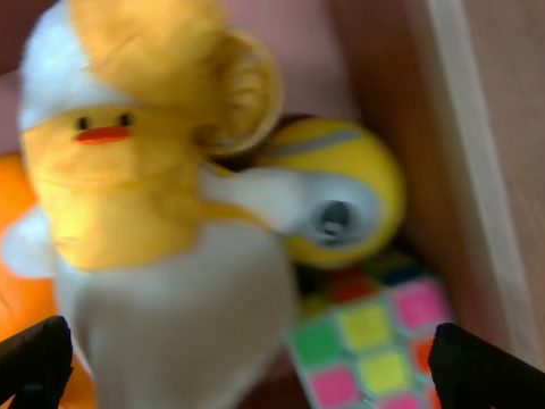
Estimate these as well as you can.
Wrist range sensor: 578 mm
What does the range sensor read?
578 mm
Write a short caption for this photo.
A plush toy in white and yellow lies beside a colourful puzzle cube and a rounded yellow toy.
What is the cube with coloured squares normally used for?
Solving as a puzzle
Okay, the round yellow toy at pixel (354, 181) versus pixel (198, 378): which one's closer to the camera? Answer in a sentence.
Checking the round yellow toy at pixel (354, 181) against pixel (198, 378), the one with less depth is pixel (198, 378).
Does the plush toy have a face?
Yes, it does.
